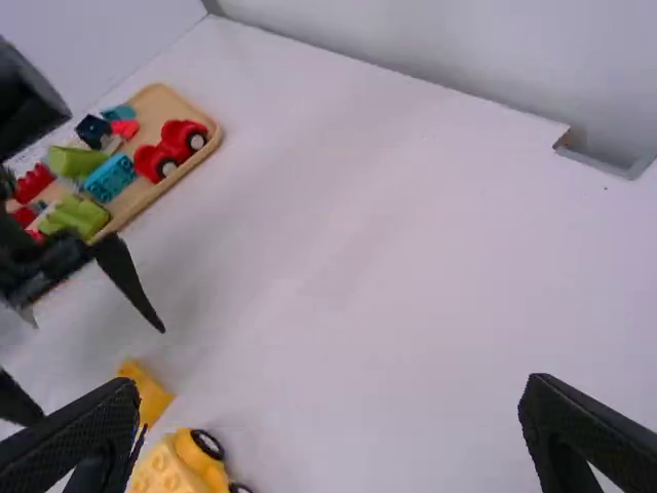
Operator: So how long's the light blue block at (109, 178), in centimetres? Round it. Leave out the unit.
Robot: 6
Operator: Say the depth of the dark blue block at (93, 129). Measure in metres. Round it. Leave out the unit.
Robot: 0.54
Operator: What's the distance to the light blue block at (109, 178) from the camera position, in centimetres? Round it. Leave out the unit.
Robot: 50
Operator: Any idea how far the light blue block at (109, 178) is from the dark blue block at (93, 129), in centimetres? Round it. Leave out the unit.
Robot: 10
